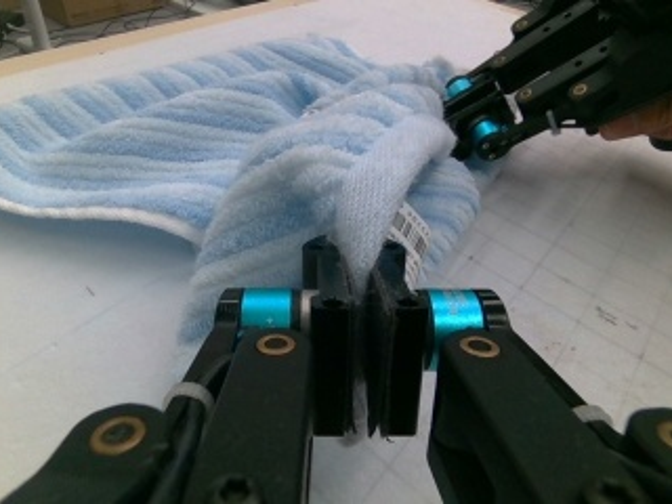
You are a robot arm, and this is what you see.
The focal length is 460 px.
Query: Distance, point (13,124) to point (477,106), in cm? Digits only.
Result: 21.8
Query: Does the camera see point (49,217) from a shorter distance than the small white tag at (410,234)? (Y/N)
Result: N.
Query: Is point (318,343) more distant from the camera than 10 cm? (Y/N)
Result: N.
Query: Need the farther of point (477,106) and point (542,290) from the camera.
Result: point (477,106)
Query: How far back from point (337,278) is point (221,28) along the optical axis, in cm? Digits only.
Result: 28.4
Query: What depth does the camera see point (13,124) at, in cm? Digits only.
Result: 19.5
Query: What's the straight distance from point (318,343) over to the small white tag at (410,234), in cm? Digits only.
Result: 6.5
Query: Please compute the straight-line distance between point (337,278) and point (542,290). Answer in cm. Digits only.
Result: 13.8
